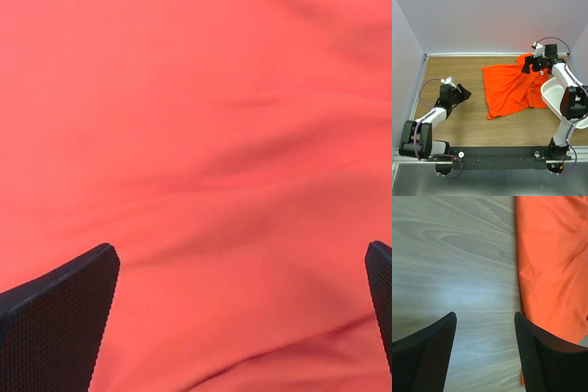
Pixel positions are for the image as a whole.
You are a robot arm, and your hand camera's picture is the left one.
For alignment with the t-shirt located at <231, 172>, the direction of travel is left.
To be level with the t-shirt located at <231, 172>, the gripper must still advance 4.8 inches.
